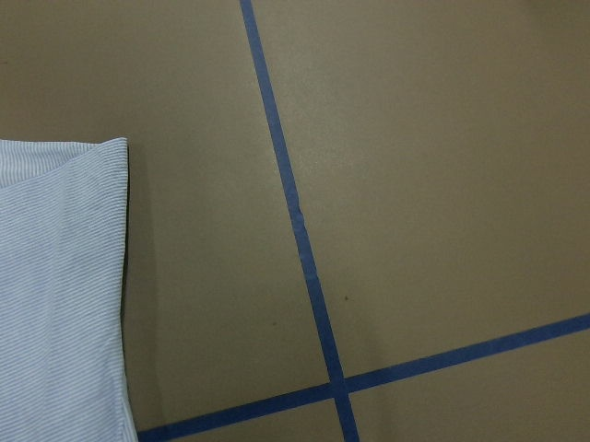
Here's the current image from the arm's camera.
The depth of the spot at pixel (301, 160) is 34.4 cm.
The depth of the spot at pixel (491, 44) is 38.0 cm.
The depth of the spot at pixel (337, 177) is 34.0 cm.
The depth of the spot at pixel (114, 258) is 30.4 cm.
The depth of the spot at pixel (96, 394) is 27.8 cm.
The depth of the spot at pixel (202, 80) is 36.5 cm.
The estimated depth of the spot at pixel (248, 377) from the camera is 29.5 cm.
